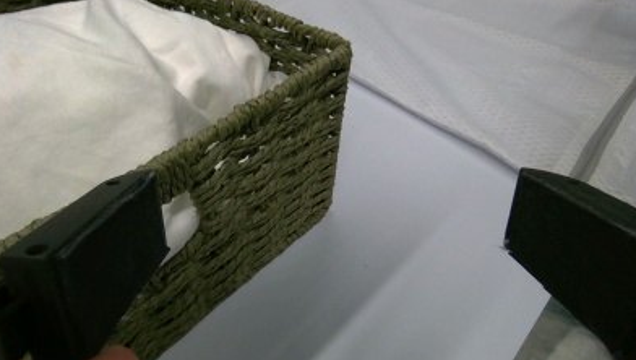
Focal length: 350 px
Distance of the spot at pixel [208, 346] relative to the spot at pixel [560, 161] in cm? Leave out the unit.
28.6

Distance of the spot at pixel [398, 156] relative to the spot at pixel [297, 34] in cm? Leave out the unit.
14.0

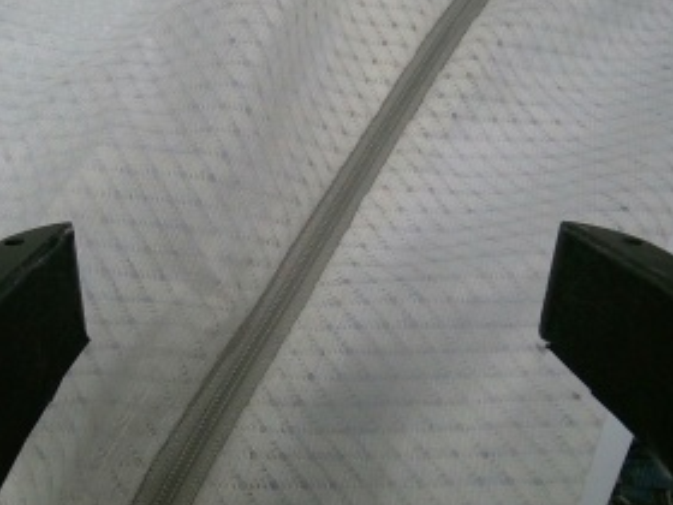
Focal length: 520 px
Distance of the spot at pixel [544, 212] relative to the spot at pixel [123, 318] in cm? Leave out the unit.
12.9

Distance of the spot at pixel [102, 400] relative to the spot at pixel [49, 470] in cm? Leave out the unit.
1.9

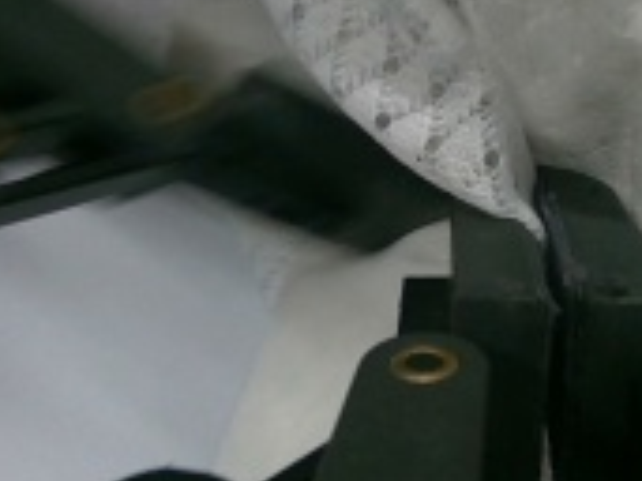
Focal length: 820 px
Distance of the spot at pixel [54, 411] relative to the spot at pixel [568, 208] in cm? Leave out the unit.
13.5

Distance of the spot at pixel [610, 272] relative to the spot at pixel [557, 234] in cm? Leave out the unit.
1.3

